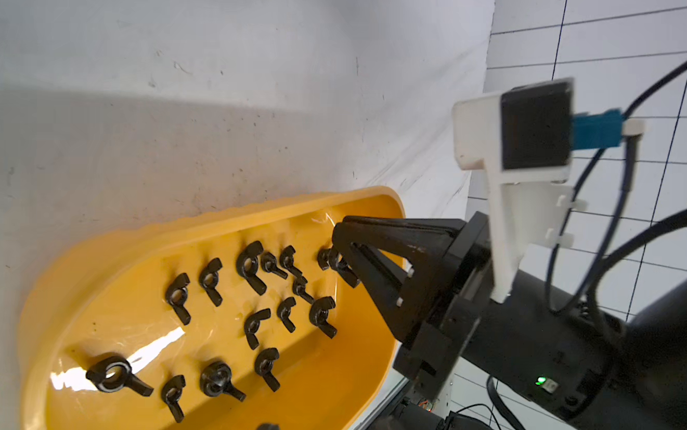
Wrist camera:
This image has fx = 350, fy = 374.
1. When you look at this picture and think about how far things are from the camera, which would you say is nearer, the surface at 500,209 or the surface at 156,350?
the surface at 500,209
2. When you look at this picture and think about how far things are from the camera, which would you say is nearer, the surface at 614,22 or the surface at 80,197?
the surface at 80,197
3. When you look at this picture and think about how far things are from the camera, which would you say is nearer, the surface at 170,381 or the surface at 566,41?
the surface at 170,381
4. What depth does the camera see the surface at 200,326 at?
~20.3 cm
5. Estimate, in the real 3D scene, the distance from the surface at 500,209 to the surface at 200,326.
~17.3 cm
